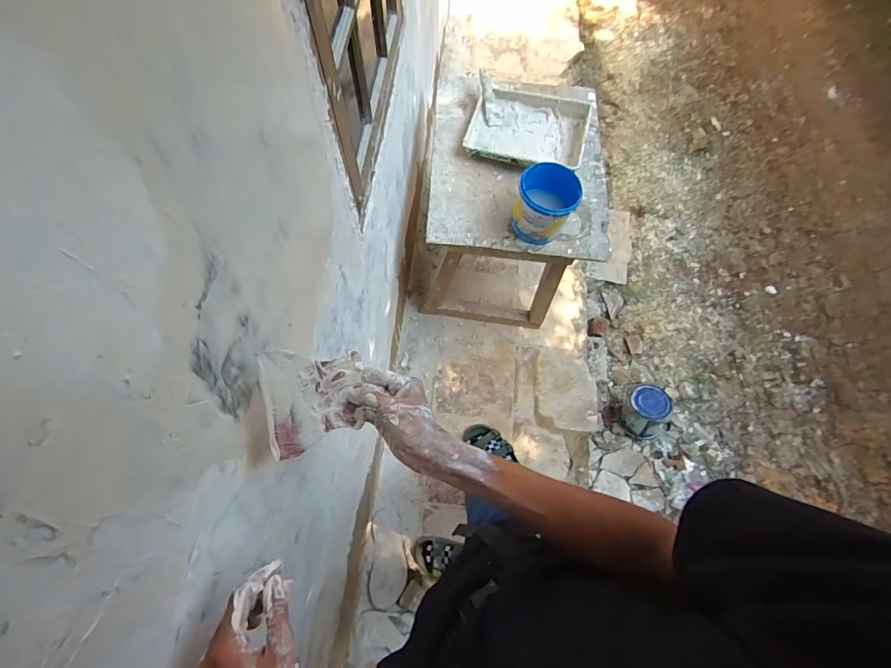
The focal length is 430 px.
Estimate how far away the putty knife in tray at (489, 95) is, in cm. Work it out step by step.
Opposite edges: (480, 69), (494, 126)
Real size ≈ 18.9 cm
Size in pixels = sqrt((494 - 480)^2 + (126 - 69)^2) = 59 px
Distance = focal length * real size / size in pixels = 430 * 18.9 / 59 = 137.7 cm
